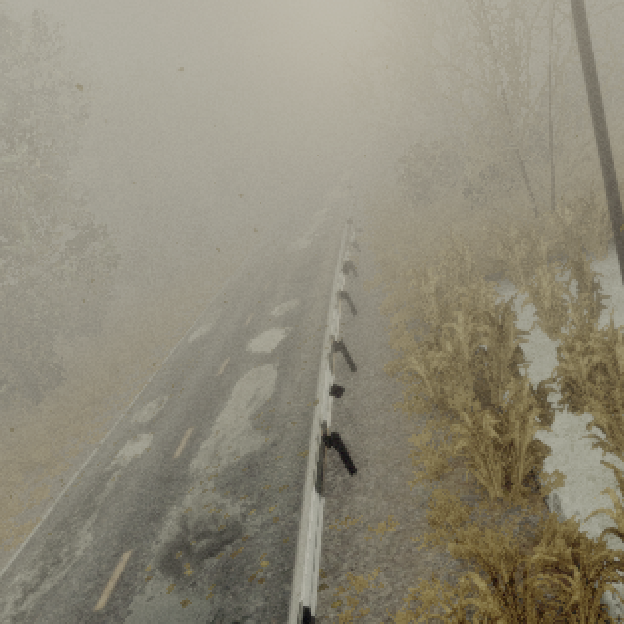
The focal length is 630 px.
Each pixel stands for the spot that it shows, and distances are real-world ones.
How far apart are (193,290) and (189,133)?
32304mm

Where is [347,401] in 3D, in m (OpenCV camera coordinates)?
(0.88, 2.11, 14.64)

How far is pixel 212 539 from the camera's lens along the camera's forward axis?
1103 centimetres

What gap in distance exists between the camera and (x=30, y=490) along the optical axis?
62.1ft

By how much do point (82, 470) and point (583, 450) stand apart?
13608mm

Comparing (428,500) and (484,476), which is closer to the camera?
(484,476)

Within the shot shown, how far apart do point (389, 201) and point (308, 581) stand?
32.8 meters

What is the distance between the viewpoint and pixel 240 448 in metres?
14.2

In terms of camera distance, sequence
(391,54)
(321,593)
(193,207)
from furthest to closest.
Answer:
(193,207)
(391,54)
(321,593)

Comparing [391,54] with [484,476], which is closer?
[484,476]

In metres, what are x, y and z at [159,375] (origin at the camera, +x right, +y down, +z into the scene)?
(-5.37, 2.45, 24.06)

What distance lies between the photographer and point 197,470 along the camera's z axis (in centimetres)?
1411

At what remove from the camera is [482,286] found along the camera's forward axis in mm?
14413

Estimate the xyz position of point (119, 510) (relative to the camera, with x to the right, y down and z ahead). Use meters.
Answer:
(-4.06, 4.33, 14.00)

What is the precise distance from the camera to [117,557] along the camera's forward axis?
12.0 meters

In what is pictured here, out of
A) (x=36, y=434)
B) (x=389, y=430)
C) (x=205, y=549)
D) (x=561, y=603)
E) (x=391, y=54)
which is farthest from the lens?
(x=391, y=54)

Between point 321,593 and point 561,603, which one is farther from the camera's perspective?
point 321,593

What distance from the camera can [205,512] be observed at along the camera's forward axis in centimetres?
1211

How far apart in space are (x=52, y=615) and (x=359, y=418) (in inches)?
261

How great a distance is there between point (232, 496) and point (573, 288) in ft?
32.4

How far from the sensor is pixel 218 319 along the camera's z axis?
28.3 meters
